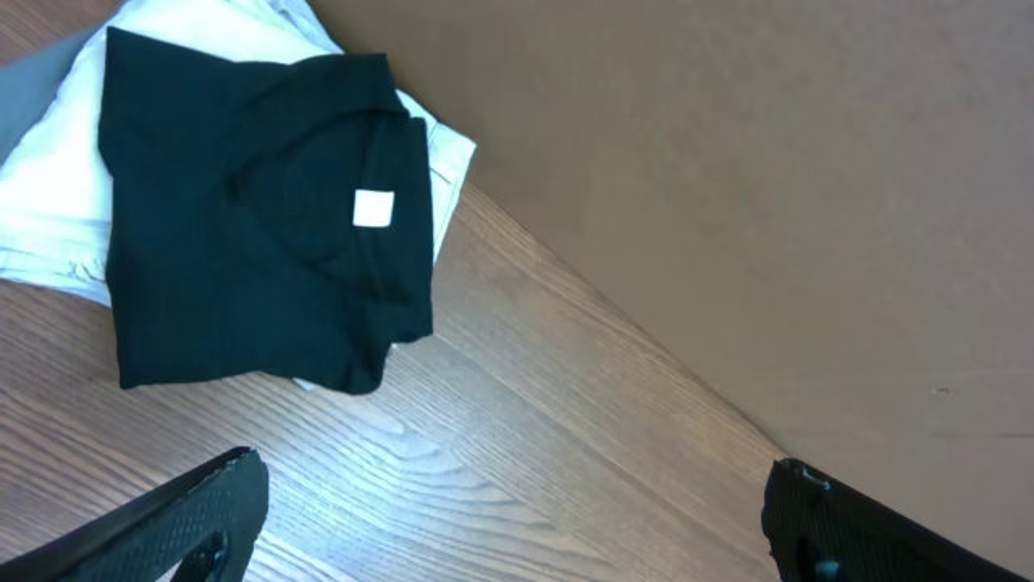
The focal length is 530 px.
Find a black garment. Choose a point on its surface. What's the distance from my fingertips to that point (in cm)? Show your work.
Where the fingertips would meet: pixel (514, 478), depth ~ 9.5 cm
Black garment: pixel (256, 285), depth ~ 35.0 cm
Ahead = object depth - fingertip depth = 35.0 - 9.5 = 25.5 cm
Right of the fingertips ~ -17.6 cm
Down from the fingertips ~ -3.9 cm
Straight-line distance = sqrt(ahead**2 + right**2 + down**2) = sqrt(25.5**2 + (-17.6)**2 + (-3.9)**2) = 31.2 cm
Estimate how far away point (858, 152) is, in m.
0.339
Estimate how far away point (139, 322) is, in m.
0.320
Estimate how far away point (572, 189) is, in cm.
49.9
